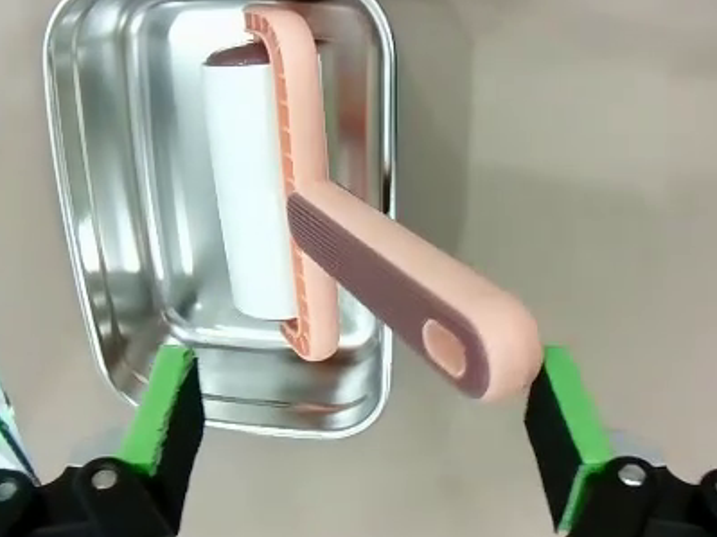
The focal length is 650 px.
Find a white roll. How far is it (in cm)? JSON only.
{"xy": [238, 74], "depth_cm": 21.7}
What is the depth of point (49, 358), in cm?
33.2
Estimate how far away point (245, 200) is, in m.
0.23
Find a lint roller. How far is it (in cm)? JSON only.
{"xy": [469, 325], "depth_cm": 13.6}
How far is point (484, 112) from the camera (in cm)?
26.0
